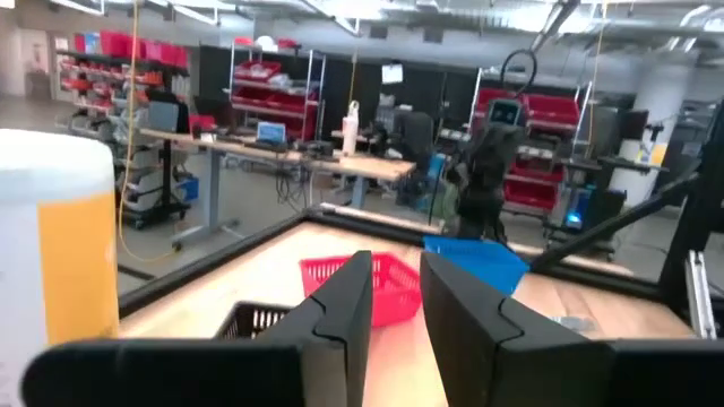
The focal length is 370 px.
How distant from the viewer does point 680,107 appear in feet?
12.120

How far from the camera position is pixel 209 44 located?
442.1cm

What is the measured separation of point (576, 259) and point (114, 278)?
2.674ft

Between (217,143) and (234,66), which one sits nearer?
(217,143)

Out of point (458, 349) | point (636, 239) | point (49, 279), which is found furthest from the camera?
point (636, 239)

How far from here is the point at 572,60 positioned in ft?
12.949

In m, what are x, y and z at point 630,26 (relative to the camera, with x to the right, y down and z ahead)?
(2.739, -1.862, 3.734)

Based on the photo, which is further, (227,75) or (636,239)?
(227,75)

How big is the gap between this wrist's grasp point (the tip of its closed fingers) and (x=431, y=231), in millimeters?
736

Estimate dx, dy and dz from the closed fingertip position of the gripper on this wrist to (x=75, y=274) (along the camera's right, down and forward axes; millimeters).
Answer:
(-200, 25, 127)

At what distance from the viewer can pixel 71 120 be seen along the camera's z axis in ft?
9.121

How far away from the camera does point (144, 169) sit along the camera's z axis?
8.844ft

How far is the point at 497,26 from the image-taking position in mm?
4027

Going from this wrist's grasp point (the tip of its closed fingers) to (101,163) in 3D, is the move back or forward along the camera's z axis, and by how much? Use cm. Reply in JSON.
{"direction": "forward", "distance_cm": 14.0}

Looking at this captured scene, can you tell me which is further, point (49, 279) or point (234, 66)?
point (234, 66)

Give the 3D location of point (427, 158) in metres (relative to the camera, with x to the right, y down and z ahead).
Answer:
(0.512, -0.398, 3.028)

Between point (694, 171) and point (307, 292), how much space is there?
662mm

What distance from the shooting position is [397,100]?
4181 millimetres

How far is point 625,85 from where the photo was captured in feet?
12.549

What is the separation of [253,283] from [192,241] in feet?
7.984

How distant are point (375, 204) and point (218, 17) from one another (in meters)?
3.245

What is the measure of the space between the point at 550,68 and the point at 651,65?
947 millimetres

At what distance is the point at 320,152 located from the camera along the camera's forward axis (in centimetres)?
225.0

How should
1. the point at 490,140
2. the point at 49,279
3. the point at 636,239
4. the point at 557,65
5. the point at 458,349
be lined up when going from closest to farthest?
the point at 458,349
the point at 49,279
the point at 490,140
the point at 636,239
the point at 557,65

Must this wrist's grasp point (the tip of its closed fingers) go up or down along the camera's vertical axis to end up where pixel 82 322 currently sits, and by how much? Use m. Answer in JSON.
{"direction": "down", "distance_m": 0.061}

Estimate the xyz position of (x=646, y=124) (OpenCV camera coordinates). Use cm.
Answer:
(259.9, -75.8, 334.4)

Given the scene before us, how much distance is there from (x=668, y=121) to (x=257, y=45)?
14.674 ft
